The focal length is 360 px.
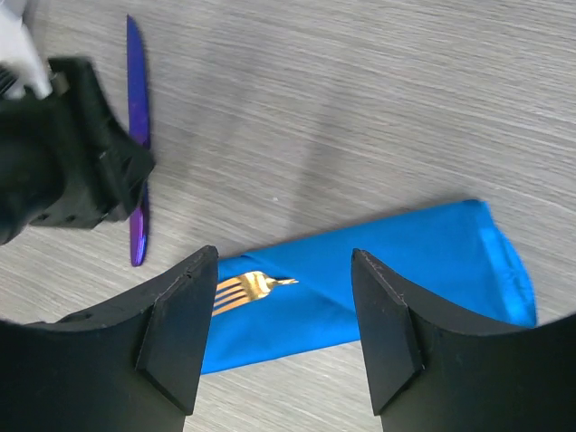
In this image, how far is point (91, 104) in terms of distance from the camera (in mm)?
195

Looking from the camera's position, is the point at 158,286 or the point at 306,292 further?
the point at 306,292

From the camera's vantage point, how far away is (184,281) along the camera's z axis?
0.344 ft

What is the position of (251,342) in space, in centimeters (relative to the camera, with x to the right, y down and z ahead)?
(-2.8, 9.7, 27.2)

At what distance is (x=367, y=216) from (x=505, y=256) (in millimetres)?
94

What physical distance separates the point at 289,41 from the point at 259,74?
0.034 metres

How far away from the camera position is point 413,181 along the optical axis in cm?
26.0

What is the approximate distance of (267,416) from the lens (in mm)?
293

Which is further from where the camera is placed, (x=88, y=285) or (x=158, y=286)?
(x=88, y=285)

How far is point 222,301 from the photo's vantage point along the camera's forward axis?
276 mm

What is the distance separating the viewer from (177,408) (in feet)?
0.327

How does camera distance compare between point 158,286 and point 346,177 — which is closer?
point 158,286

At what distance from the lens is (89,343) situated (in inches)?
2.20

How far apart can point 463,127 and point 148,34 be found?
0.264 metres

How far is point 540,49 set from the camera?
23.8 centimetres

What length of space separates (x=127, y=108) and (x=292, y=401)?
28.5 cm

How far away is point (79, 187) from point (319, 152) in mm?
164

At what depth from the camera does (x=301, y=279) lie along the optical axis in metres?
0.259

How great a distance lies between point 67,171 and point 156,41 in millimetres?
160

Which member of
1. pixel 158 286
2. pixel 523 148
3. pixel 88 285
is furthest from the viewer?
pixel 88 285

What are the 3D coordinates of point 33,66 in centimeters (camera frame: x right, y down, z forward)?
(-12.4, -7.3, 17.1)

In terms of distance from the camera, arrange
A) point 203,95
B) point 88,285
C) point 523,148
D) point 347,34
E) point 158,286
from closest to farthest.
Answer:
point 158,286 → point 523,148 → point 347,34 → point 203,95 → point 88,285

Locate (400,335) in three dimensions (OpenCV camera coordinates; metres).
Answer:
(0.027, 0.029, 0.085)
